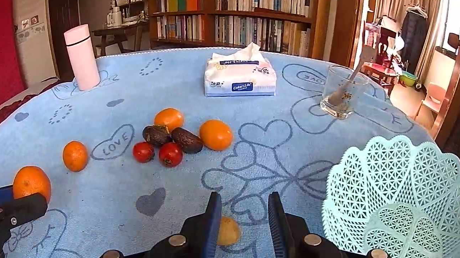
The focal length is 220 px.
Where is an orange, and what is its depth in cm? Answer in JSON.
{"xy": [216, 134], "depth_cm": 26.3}
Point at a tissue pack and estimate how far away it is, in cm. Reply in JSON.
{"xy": [242, 73], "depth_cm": 36.7}
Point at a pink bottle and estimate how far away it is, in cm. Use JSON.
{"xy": [77, 38], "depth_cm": 34.3}
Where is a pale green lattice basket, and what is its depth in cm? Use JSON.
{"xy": [405, 199], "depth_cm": 19.9}
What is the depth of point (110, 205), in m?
0.200
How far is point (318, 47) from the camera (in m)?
1.145
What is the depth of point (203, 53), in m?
0.500
